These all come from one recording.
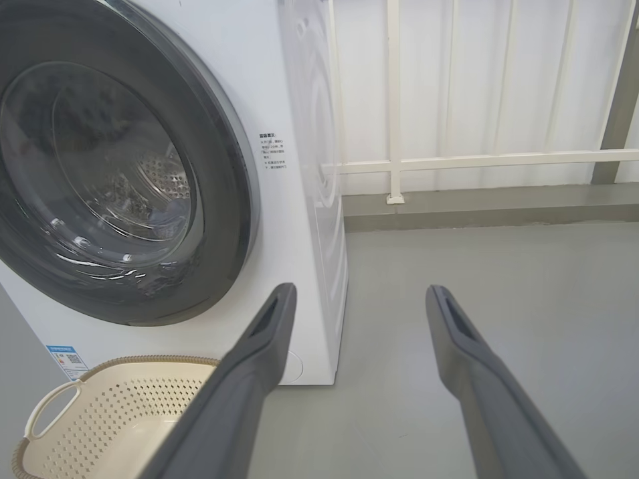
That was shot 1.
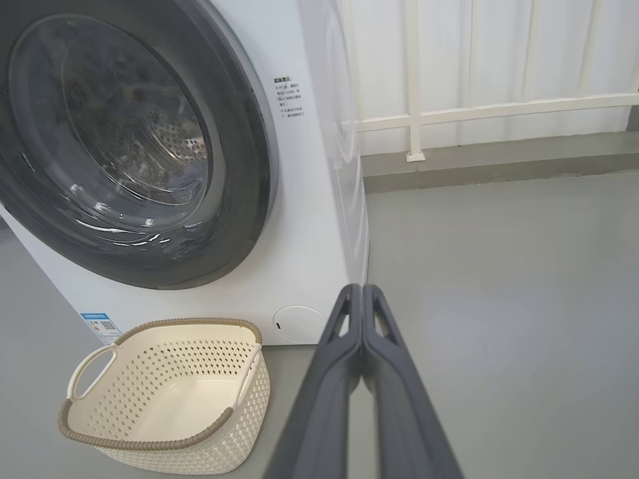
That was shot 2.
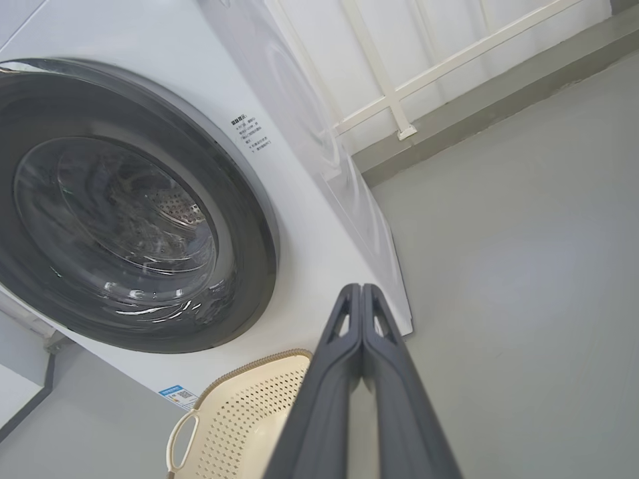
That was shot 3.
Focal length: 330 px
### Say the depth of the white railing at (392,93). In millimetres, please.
Roughly 1141 millimetres

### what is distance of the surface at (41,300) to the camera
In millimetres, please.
Roughly 557 millimetres

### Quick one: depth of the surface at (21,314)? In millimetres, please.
Roughly 1639 millimetres

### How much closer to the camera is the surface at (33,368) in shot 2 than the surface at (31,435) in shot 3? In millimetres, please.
465 millimetres

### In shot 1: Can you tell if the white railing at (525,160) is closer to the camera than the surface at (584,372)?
No

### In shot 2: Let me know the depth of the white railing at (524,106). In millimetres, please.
Roughly 1105 millimetres

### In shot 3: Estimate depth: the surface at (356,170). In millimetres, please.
Roughly 780 millimetres

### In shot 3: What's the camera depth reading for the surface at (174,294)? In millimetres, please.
Roughly 582 millimetres

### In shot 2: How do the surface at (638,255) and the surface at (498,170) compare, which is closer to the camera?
The surface at (638,255)

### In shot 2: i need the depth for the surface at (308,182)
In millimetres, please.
Roughly 461 millimetres

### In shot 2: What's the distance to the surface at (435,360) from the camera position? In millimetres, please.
Roughly 579 millimetres

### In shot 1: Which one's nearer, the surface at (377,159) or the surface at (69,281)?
The surface at (69,281)

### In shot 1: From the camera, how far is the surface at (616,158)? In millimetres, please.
Roughly 1154 millimetres

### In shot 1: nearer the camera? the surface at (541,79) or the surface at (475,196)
The surface at (541,79)

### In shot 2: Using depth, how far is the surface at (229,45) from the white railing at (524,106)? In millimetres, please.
Roughly 1154 millimetres

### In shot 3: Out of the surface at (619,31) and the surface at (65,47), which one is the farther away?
The surface at (619,31)

